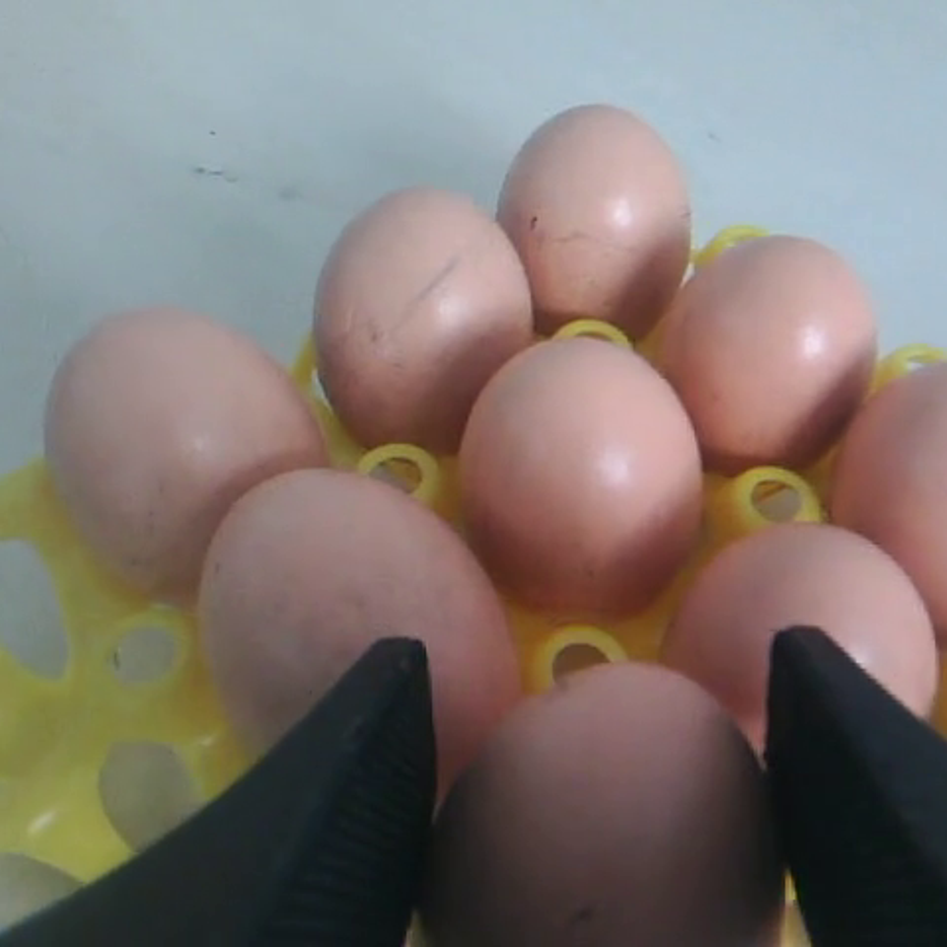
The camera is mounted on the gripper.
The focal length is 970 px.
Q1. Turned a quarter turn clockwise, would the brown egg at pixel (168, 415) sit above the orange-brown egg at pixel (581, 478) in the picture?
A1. yes

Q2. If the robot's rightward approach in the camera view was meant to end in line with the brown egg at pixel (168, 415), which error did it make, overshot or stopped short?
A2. overshot

